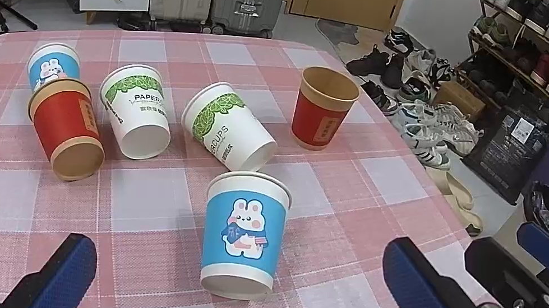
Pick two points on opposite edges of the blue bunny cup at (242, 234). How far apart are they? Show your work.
Physical size ≈ 5.9 cm
Edge pixels: (204, 231), (282, 239)
Size in pixels = √((282 − 204)² + (239 − 231)²) = 78 px
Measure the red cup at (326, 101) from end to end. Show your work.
Physical size ≈ 10.2 cm
Edge pixels: (317, 149), (333, 70)
Size in pixels = √((333 − 317)² + (149 − 70)²) = 81 px
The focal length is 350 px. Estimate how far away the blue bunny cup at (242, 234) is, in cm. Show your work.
Distance from the camera = focal length × physical size ÷ size in pixels = 350 × 5.9 ÷ 78 = 26.5 cm
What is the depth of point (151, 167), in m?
0.35
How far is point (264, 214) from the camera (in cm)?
25.2
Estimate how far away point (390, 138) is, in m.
0.48
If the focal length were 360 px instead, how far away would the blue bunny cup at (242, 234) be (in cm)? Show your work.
Distance from the camera = focal length × physical size ÷ size in pixels = 360 × 5.9 ÷ 78 = 27.2 cm
